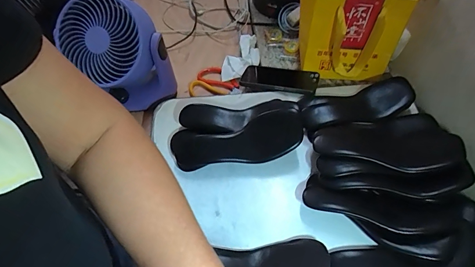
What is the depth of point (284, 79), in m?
0.686
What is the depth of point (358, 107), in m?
0.594
